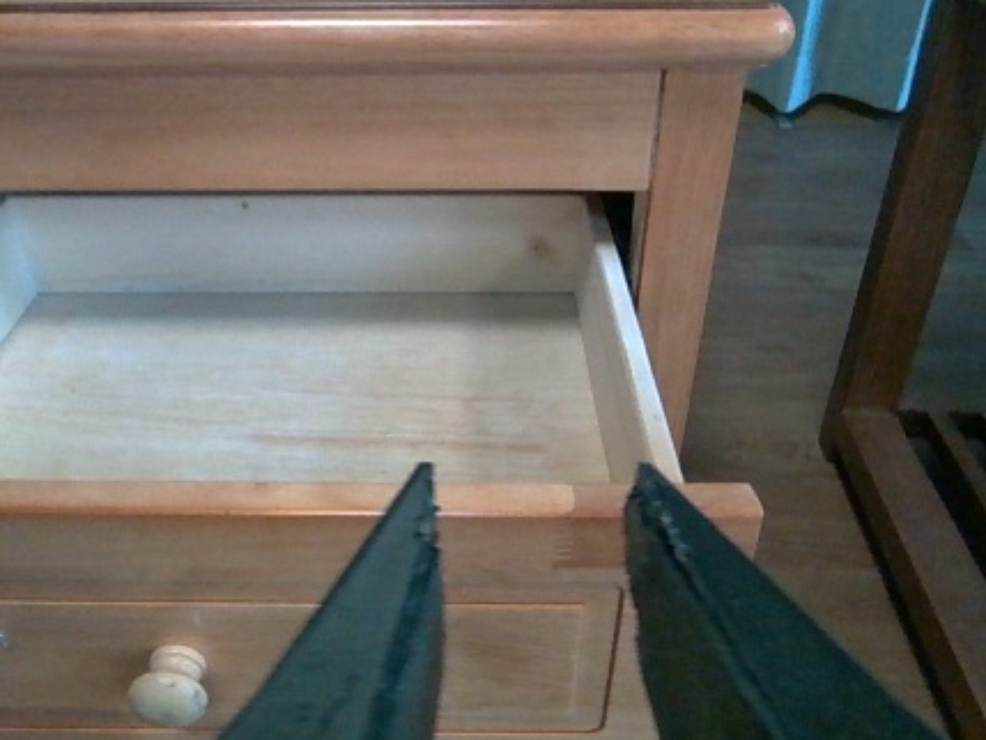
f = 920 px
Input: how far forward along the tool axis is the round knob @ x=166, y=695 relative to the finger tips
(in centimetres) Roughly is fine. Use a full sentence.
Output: The approach-axis offset between the TCP and the round knob @ x=166, y=695 is 11 cm.
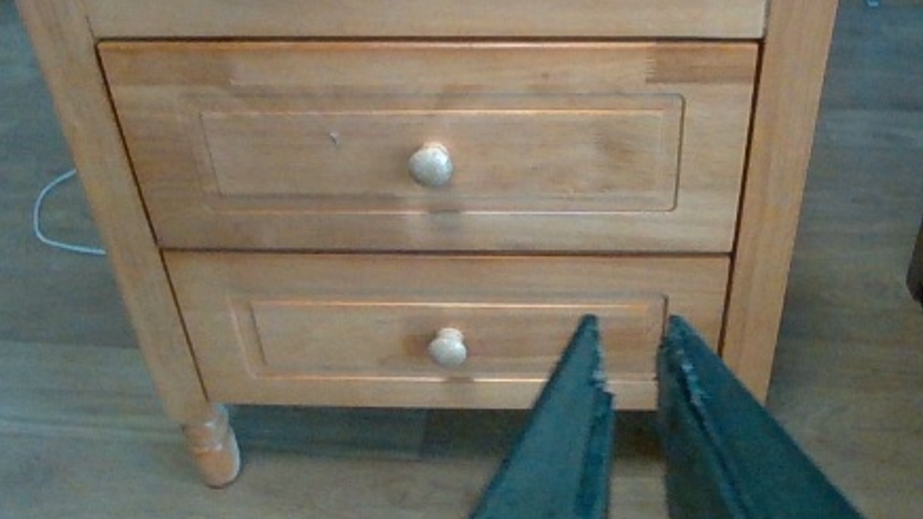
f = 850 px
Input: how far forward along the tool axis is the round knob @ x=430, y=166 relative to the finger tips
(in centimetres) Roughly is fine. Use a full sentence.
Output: The approach-axis offset between the TCP and the round knob @ x=430, y=166 is 34 cm.
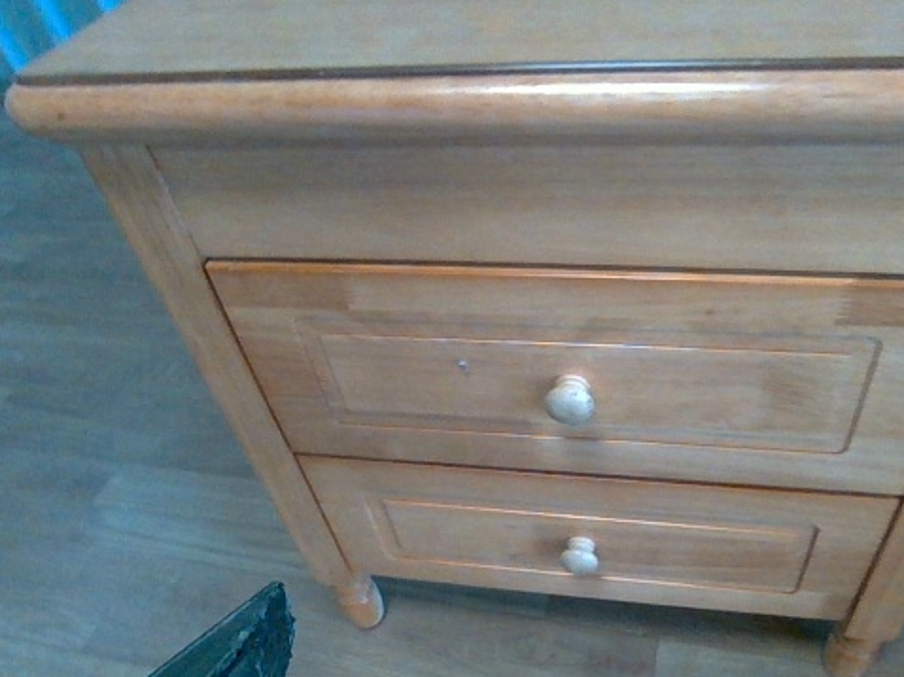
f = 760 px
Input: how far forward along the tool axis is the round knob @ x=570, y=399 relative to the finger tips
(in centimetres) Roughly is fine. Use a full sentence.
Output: The approach-axis offset between the TCP and the round knob @ x=570, y=399 is 26 cm.
